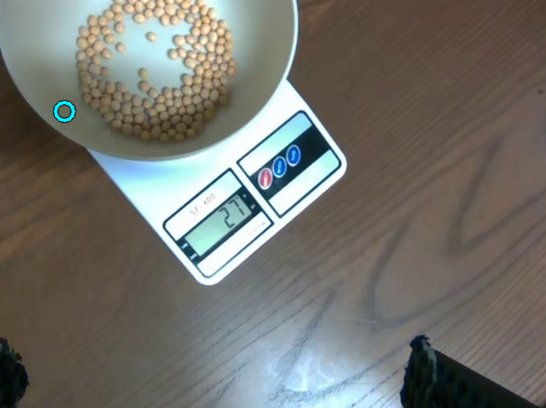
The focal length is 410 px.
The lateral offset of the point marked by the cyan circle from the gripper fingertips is 9.3cm to the left.
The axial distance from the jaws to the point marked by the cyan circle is 18.1cm.
